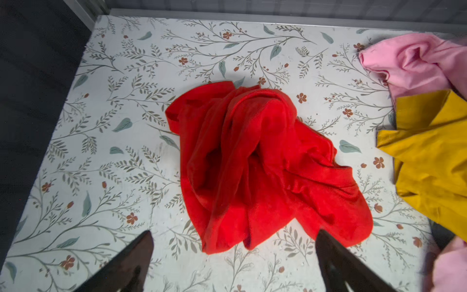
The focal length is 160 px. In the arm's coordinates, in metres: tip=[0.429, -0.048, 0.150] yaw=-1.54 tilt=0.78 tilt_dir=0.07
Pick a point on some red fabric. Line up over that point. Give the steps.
Red fabric: pixel (261, 173)
Going straight down, the gripper lands at: (234, 223)
Error right in the picture: about 0.033 m
Error up in the picture: about 0.050 m
Picture right, in the arm's axes = (cos(yaw), sin(yaw)) = (cos(-1.54), sin(-1.54)) = (0.031, -1.000)
Picture up, in the arm's axes = (-sin(yaw), cos(yaw)) = (1.000, 0.031)
Move = error right * picture right + error up * picture up = 0.033 * (0.031, -1.000) + 0.050 * (1.000, 0.031) = (0.051, -0.031) m
Target = tip + move = (0.429, -0.048) + (0.051, -0.031) = (0.480, -0.079) m
Length of the move = sqrt(0.051^2 + (-0.031)^2) = 0.060 m
Lined up already (within 0.02 m)? 0.060 >= 0.02, so no
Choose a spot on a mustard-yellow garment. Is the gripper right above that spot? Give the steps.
Mustard-yellow garment: pixel (427, 143)
Going straight down, the gripper lands at: (234, 223)
Error right in the picture: about 0.247 m
Error up in the picture: about 0.086 m
Picture right, in the arm's axes = (cos(yaw), sin(yaw)) = (cos(-1.54), sin(-1.54)) = (0.031, -1.000)
Picture up, in the arm's axes = (-sin(yaw), cos(yaw)) = (1.000, 0.031)
Move = error right * picture right + error up * picture up = 0.247 * (0.031, -1.000) + 0.086 * (1.000, 0.031) = (0.094, -0.244) m
Target = tip + move = (0.429, -0.048) + (0.094, -0.244) = (0.523, -0.292) m
Length of the move = sqrt(0.094^2 + (-0.244)^2) = 0.261 m
Lined up (within 0.02 m)? 0.261 >= 0.02, so no
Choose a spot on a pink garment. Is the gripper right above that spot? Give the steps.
Pink garment: pixel (420, 61)
Going straight down, the gripper lands at: (234, 223)
Error right in the picture: about 0.291 m
Error up in the picture: about 0.214 m
Picture right, in the arm's axes = (cos(yaw), sin(yaw)) = (cos(-1.54), sin(-1.54)) = (0.031, -1.000)
Picture up, in the arm's axes = (-sin(yaw), cos(yaw)) = (1.000, 0.031)
Move = error right * picture right + error up * picture up = 0.291 * (0.031, -1.000) + 0.214 * (1.000, 0.031) = (0.223, -0.284) m
Target = tip + move = (0.429, -0.048) + (0.223, -0.284) = (0.652, -0.332) m
Length of the move = sqrt(0.223^2 + (-0.284)^2) = 0.361 m
Lined up (within 0.02 m)? 0.361 >= 0.02, so no
